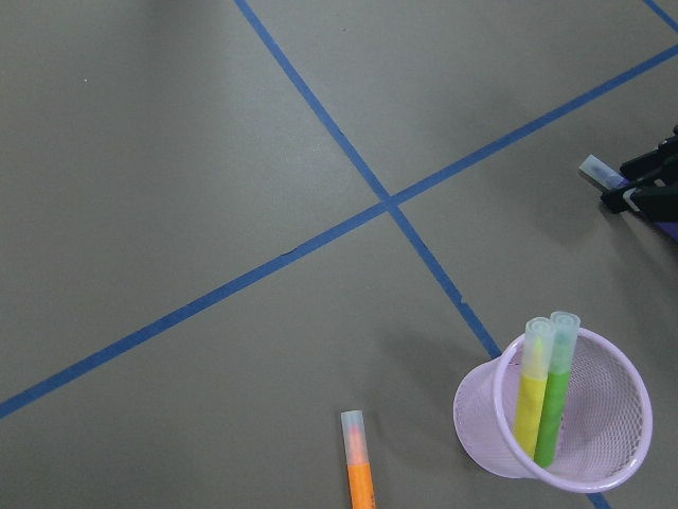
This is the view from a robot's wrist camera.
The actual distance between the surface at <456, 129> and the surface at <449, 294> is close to 16.1 centimetres.
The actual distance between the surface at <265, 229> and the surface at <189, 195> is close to 7.2 centimetres.
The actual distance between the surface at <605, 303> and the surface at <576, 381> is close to 11.5 centimetres.
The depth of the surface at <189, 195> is 41.4 centimetres.
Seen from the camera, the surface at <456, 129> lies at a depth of 45.7 centimetres.
